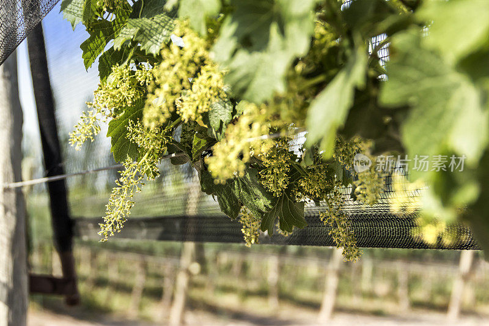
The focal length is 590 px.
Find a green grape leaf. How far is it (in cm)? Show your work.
Pixel: (335, 103)
Opposite edges: (312, 144), (362, 49)
Apparent size = √((362 - 312)² + (144 - 49)²) = 107 px
Real size ≈ 11.0 cm
Distance from the camera = focal length · real size / apparent size = 590 · 11.0 / 107 = 60.7 cm
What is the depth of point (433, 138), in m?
0.582
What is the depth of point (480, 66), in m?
0.573
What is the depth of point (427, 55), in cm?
58.9
